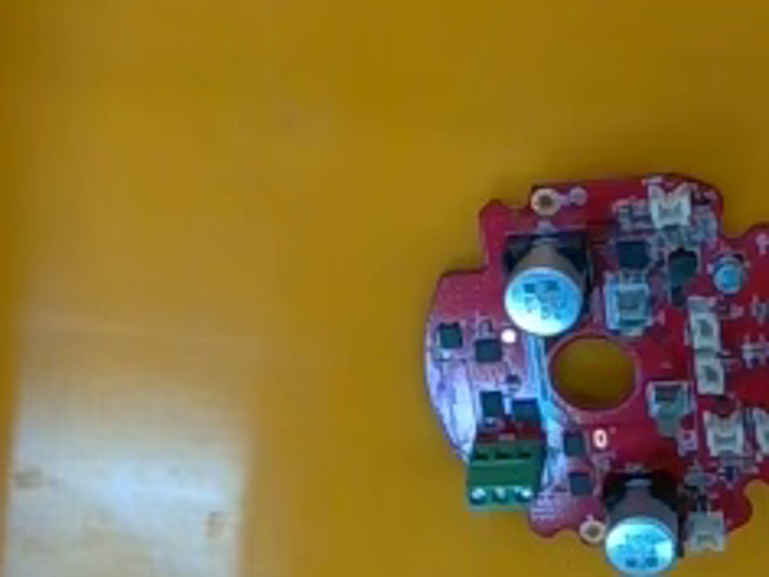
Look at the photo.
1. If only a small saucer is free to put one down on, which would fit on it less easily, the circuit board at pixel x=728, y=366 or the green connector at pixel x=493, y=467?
the circuit board
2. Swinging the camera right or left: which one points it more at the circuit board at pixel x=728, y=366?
right
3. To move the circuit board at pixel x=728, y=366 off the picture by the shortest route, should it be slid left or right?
right
